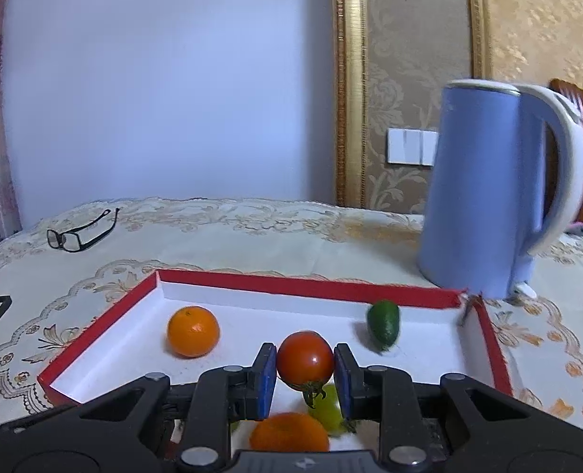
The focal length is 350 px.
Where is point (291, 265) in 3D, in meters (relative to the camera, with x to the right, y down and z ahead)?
(-0.001, 0.036, 0.441)

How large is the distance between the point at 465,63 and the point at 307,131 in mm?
479

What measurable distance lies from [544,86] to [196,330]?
1107 mm

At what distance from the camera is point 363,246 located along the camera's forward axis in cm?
49.3

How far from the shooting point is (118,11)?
2.891ft

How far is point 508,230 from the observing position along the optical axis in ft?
1.04

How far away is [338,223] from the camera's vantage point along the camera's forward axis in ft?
1.93

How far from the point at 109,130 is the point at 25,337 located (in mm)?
909

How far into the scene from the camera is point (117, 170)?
1058mm

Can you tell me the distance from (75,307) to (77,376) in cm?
13.9

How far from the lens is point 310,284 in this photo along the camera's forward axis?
1.074ft

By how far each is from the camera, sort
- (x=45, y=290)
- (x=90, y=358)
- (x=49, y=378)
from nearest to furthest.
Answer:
(x=49, y=378)
(x=90, y=358)
(x=45, y=290)

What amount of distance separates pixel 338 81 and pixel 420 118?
0.23m

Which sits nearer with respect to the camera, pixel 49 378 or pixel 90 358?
pixel 49 378

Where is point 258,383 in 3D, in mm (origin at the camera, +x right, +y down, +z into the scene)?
(-10, 42, 96)

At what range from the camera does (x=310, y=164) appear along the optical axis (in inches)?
39.09

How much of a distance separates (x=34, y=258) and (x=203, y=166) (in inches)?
24.00

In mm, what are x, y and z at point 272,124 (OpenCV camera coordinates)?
(-56, -319, 968)

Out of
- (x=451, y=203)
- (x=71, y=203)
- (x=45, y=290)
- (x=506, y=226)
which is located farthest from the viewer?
(x=71, y=203)

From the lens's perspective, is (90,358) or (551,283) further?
(551,283)

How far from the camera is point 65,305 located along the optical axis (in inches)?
14.02

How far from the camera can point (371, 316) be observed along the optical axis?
0.924 ft

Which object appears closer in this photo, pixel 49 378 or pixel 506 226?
pixel 49 378
